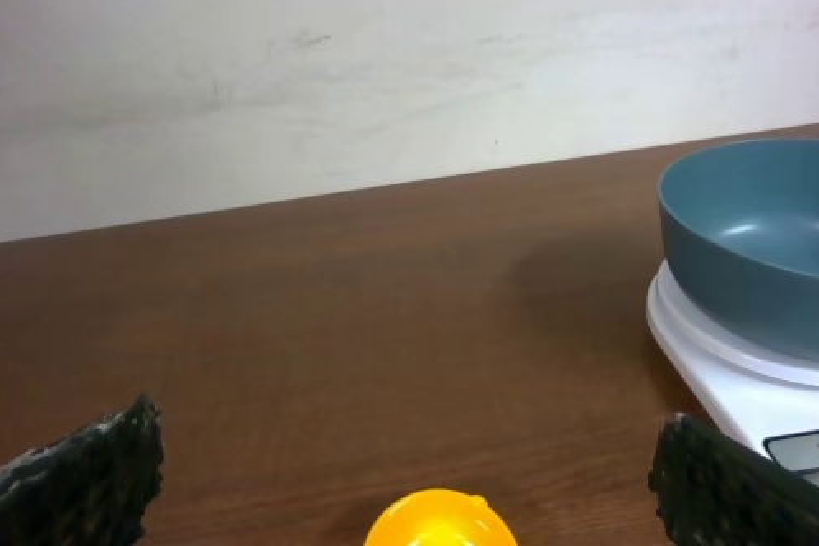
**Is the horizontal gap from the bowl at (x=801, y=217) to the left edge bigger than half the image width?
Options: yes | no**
yes

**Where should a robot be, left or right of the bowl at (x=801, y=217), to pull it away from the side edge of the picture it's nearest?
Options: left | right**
left

